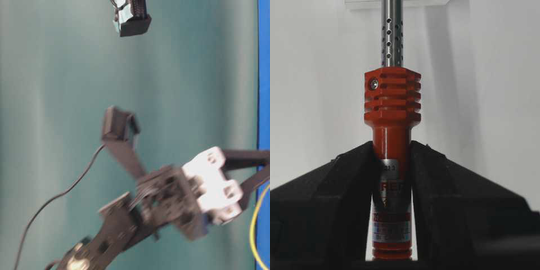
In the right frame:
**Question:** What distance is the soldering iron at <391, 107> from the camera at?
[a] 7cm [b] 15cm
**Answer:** [b] 15cm

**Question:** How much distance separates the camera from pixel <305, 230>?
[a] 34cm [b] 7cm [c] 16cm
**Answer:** [b] 7cm

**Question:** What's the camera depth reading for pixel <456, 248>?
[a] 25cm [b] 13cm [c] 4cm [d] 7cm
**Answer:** [d] 7cm

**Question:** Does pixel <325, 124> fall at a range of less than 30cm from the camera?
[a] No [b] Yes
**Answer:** [b] Yes

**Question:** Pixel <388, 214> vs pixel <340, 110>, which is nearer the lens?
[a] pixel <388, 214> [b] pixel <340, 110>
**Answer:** [a] pixel <388, 214>

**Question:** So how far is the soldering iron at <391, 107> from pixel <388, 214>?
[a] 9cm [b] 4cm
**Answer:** [b] 4cm

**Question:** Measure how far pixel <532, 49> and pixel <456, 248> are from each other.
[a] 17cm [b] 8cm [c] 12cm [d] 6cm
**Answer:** [a] 17cm

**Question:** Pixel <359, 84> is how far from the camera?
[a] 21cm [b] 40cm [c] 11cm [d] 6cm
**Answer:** [a] 21cm

